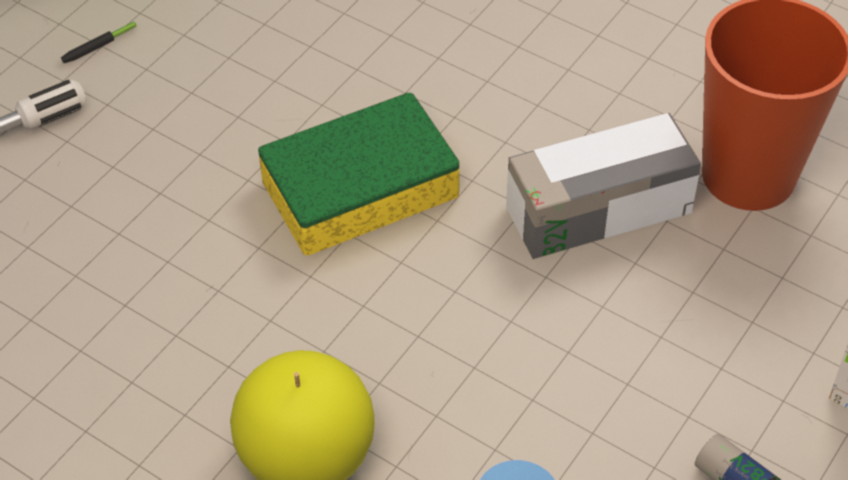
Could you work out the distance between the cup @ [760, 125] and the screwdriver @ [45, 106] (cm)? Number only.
42.8
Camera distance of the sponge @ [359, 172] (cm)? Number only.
90.5
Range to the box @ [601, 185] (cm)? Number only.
87.9
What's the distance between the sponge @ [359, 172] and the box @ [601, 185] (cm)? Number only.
13.9
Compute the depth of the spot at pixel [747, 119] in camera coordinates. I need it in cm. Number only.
85.7
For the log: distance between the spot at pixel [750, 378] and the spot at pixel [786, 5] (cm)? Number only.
21.1
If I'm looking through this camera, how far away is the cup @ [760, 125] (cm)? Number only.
85.7
